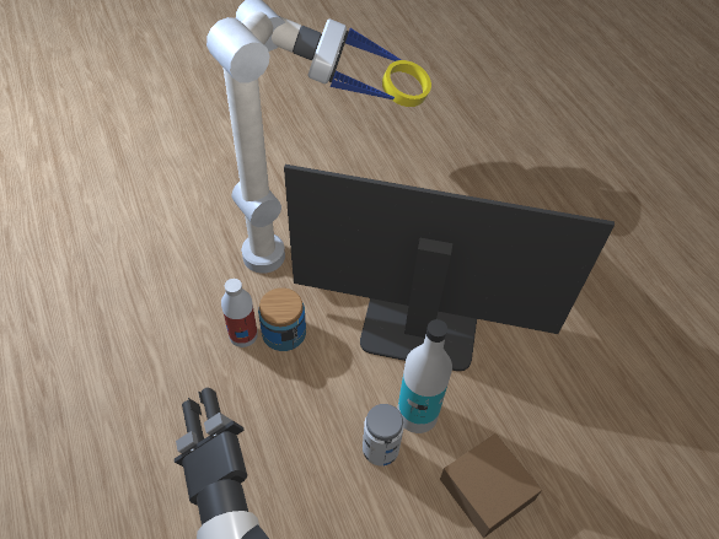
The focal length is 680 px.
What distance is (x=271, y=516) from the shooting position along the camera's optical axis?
1129 mm

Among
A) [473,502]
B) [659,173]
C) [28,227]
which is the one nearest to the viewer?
[473,502]

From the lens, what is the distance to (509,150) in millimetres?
1671

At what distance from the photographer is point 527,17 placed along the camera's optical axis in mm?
2009

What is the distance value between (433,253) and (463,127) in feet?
2.285

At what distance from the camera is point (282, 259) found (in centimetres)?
142.7

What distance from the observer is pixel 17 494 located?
1.138m

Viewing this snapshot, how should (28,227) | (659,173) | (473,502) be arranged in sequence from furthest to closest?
1. (659,173)
2. (28,227)
3. (473,502)

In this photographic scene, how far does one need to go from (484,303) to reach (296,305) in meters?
0.347

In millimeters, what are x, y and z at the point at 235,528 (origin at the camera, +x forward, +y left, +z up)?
(711, 131, -273)

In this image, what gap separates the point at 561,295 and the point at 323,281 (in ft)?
1.429

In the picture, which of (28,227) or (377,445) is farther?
(28,227)

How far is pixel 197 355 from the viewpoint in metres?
1.306

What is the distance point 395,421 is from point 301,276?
35.0cm

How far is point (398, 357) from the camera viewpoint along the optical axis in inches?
51.46

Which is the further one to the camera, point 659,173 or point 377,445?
point 659,173

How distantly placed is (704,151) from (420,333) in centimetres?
92.2

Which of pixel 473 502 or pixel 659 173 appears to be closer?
pixel 473 502

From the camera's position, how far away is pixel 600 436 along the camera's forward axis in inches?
48.50

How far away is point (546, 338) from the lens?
53.27 inches

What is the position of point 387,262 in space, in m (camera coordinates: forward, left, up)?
(1.209, -0.050, 0.013)

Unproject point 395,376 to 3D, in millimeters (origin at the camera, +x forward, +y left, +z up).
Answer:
(1292, -68, -204)

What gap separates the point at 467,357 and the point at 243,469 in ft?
2.078
